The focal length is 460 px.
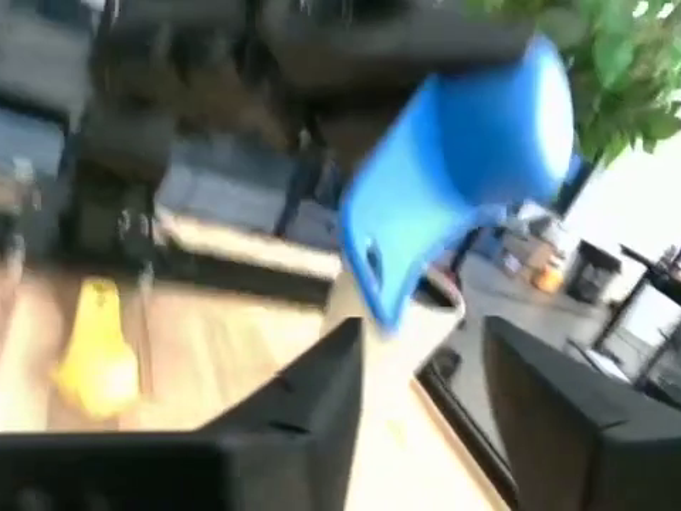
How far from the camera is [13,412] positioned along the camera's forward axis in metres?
0.32

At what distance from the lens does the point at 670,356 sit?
2620mm

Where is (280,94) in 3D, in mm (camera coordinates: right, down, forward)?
(-23, -63, 182)

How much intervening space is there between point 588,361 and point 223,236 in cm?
343.2

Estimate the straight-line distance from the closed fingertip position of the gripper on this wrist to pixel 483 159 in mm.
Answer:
60

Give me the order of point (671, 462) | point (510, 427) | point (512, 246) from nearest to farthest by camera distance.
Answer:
point (671, 462) → point (510, 427) → point (512, 246)

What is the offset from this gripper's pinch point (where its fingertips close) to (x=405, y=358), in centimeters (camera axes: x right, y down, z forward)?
(4.0, 7.7, 31.9)

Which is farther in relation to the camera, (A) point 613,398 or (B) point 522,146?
(B) point 522,146

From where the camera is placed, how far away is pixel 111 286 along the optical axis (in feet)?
1.55

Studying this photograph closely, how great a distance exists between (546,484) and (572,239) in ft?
17.59

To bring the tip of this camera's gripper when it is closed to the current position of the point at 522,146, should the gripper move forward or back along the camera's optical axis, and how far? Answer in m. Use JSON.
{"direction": "forward", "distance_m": 0.025}

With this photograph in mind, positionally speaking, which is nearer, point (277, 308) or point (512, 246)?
point (277, 308)

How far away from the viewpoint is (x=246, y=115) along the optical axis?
20.3 centimetres

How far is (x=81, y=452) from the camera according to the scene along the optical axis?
3.6cm

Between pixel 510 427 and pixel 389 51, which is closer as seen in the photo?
pixel 510 427

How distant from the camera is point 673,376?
241.8 centimetres

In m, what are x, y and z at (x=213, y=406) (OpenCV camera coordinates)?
(-0.104, 0.125, 0.391)

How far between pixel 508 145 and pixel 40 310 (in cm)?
41.6

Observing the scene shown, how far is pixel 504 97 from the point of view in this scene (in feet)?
0.43

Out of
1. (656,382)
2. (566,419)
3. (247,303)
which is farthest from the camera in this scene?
(656,382)

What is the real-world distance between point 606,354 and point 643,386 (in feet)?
4.12

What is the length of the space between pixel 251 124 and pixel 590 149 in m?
0.26

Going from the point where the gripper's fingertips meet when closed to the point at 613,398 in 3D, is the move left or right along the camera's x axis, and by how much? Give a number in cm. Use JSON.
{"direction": "right", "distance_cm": 1.8}

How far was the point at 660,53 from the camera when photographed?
0.891 ft

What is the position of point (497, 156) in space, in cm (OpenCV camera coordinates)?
(4.7, -3.0, 13.4)

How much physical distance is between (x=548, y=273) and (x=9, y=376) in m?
5.17

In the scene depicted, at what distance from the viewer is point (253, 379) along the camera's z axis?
442mm
